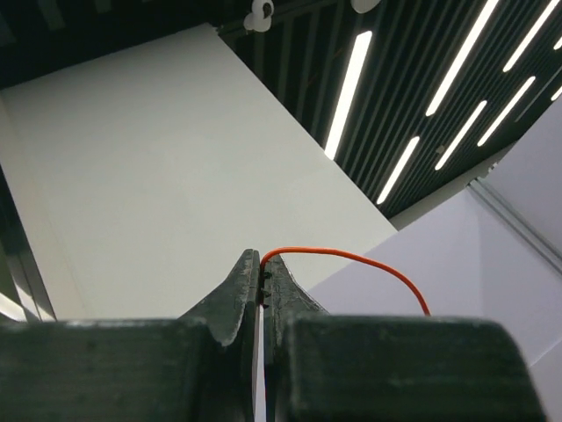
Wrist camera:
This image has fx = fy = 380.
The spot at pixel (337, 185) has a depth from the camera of 1.06 metres.
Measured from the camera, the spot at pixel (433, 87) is 3.05 metres away.
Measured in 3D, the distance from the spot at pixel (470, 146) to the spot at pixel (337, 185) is 3.89 metres.
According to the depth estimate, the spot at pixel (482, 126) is 4.15 metres from the camera.
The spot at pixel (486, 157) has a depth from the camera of 4.88 metres.
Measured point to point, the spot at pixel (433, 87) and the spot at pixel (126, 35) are 2.49 metres apart.
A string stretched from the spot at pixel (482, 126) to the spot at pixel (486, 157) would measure 0.88 metres.
